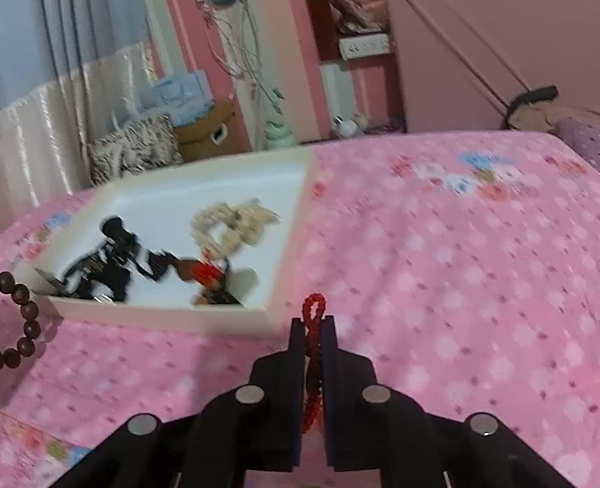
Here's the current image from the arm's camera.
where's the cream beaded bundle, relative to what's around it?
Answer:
It's inside the shallow white box, next to some dark items.
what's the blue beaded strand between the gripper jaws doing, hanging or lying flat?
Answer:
The strand there is red, not blue, and it's upright between the jaws.
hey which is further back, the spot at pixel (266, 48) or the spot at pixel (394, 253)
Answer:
spot at pixel (266, 48)
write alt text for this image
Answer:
A black gripper holds a red beaded strand over a pink patterned cloth, near a shallow box of beaded and dark items.
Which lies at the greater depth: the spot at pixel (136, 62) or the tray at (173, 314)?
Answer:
spot at pixel (136, 62)
